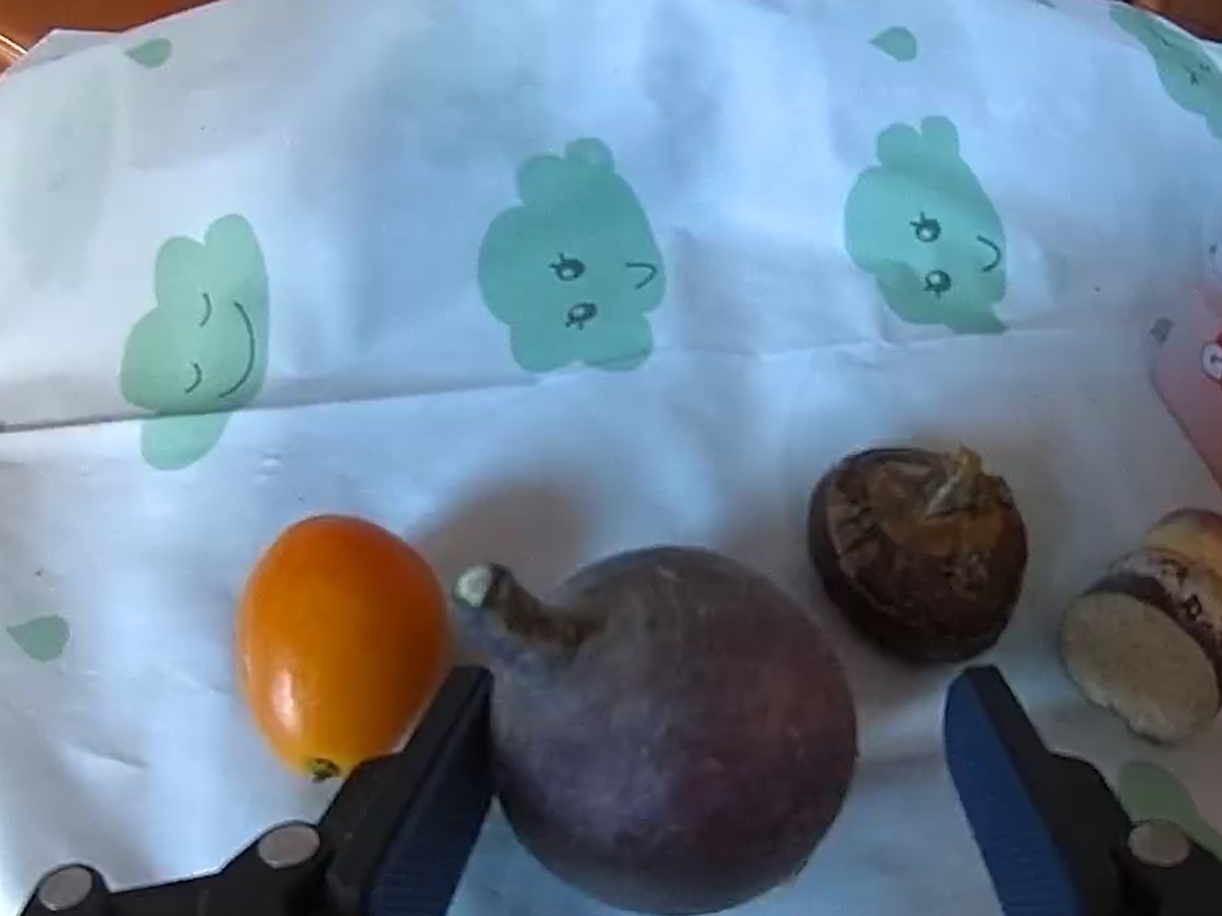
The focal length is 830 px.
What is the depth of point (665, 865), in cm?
9.0
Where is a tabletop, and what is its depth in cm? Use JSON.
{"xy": [615, 118], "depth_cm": 19.7}
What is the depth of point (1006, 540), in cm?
13.7
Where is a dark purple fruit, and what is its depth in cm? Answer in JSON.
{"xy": [676, 738], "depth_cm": 9.0}
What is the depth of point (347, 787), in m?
0.08
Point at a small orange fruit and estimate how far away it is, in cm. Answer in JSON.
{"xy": [339, 637], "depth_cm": 10.7}
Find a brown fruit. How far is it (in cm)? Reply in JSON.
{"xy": [919, 556], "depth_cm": 13.1}
